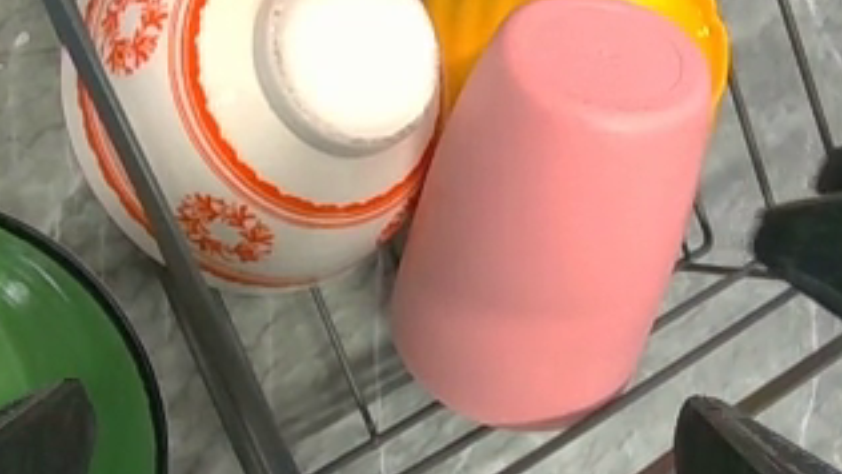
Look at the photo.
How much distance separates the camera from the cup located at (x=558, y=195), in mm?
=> 244 mm.
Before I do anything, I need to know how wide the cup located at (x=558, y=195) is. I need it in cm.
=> 6.6 cm.
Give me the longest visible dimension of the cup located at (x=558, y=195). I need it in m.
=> 0.120 m.
